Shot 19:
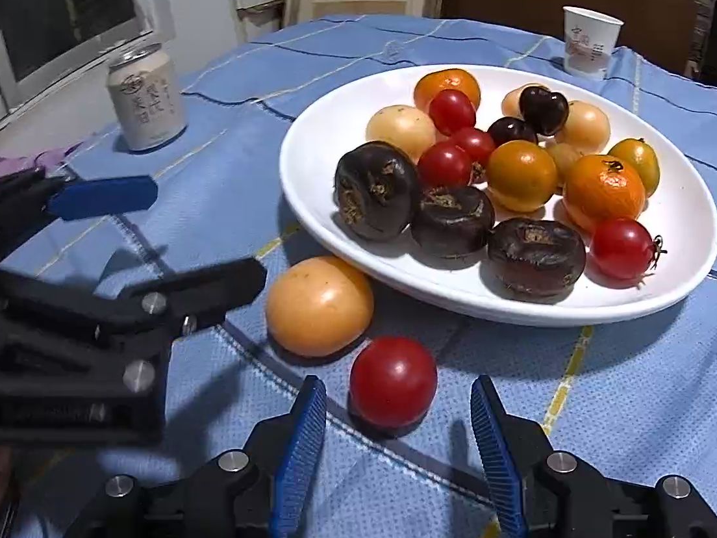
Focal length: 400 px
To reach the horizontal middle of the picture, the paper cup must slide left.
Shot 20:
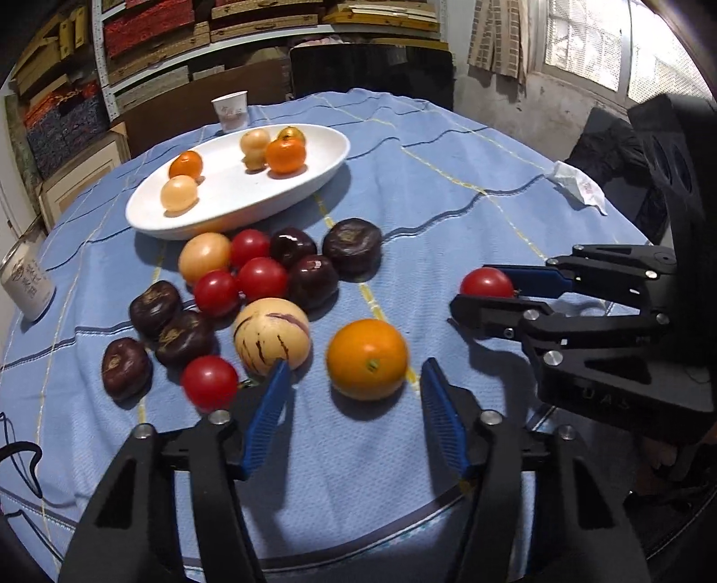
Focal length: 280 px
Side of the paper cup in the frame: left.
